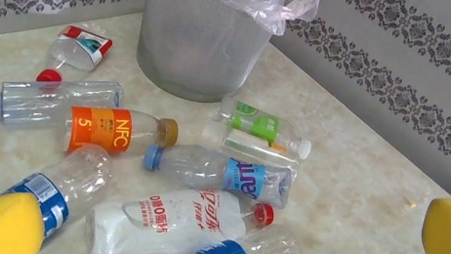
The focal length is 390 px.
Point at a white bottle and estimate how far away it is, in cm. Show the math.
Position in the image: (24, 104)
Edge pixels: (49, 82), (49, 125)
Span in pixels = 125 - 82 = 43 px
Actual span ~ 5.8 cm
Distance = focal length * actual span / span in pixels = 390 * 5.8 / 43 = 52.6 cm
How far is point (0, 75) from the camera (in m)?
0.562
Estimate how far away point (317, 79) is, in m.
0.906
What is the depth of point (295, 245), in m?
0.468
